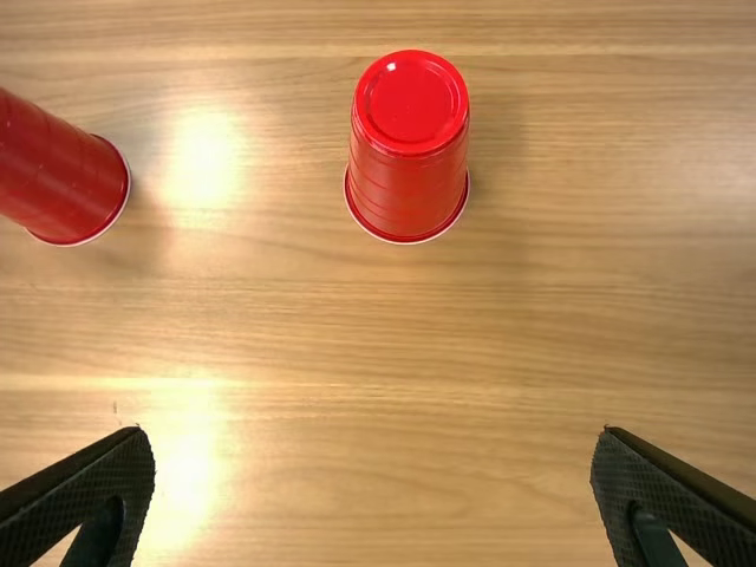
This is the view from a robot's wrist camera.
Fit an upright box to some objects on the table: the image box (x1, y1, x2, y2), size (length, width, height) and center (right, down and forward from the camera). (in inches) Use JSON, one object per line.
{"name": "red plastic cup", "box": [345, 51, 470, 243], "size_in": [3.0, 3.0, 4.5], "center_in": [0.9, -2.9, 11.7]}

